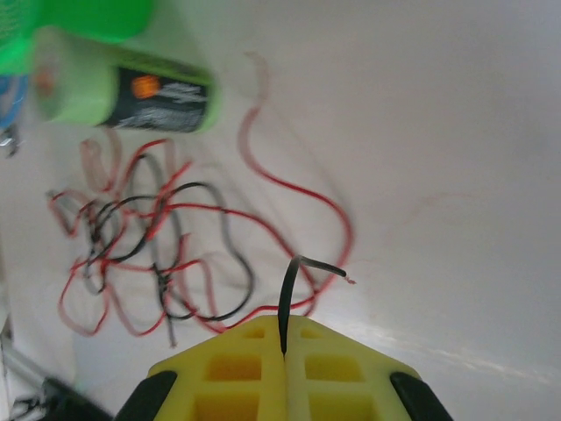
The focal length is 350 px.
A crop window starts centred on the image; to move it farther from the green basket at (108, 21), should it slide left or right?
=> right
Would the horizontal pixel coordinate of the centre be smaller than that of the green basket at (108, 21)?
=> no
